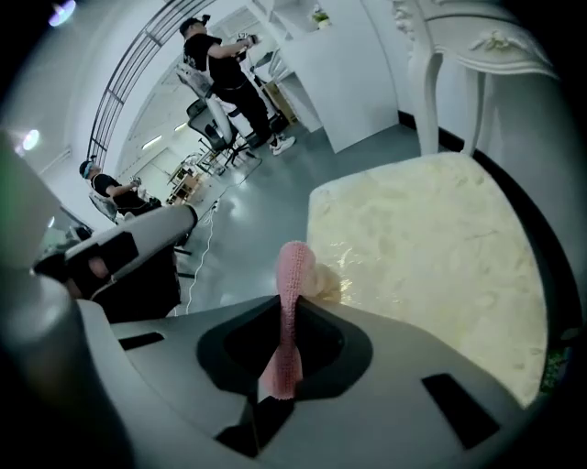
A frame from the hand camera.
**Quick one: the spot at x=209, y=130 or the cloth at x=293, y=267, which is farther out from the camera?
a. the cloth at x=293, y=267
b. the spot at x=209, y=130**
b

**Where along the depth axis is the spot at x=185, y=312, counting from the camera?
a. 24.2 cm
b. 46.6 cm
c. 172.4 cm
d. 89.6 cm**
d

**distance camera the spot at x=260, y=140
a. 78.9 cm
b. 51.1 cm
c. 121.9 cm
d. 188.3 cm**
d

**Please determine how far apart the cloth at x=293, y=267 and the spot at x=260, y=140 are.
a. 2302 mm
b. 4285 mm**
a

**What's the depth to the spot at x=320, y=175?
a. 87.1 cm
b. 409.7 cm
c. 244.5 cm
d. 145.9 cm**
a

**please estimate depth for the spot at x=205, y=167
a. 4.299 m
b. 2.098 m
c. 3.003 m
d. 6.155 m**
c

